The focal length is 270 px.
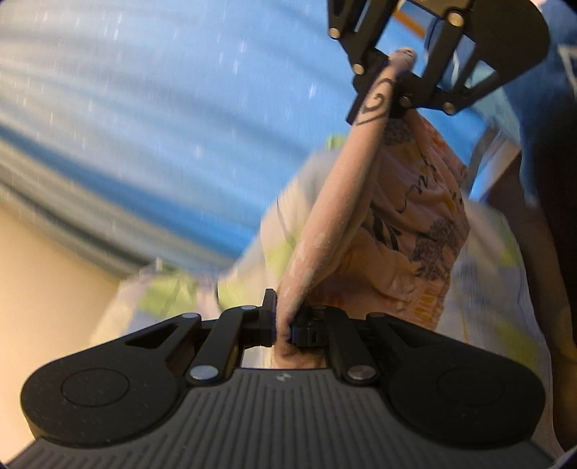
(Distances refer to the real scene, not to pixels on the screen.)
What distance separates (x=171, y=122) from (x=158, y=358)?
25.26 inches

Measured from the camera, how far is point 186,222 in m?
0.751

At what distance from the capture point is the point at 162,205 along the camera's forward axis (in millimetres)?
721

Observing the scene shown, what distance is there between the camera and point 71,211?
0.704m

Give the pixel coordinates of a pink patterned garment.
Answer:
(415, 231)

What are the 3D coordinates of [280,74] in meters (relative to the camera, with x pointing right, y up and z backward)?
(-0.005, 0.364, -0.553)

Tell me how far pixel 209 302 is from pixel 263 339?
2.181 ft

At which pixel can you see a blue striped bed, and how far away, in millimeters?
[152,119], 572 millimeters

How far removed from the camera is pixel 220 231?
768 millimetres

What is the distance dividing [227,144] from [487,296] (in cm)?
60.3

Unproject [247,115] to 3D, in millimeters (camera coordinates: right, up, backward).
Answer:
(-80, 266, -587)

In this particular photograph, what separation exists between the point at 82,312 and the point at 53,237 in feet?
1.056

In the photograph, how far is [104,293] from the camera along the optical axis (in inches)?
32.08

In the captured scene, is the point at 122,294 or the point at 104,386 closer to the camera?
the point at 104,386

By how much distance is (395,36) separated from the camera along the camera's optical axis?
506 millimetres

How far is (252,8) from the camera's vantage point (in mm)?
478

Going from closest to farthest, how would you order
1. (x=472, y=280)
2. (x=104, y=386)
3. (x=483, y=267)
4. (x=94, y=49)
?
1. (x=104, y=386)
2. (x=472, y=280)
3. (x=483, y=267)
4. (x=94, y=49)

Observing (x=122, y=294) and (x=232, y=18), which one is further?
(x=122, y=294)

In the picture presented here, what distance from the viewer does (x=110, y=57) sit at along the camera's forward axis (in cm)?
48.3
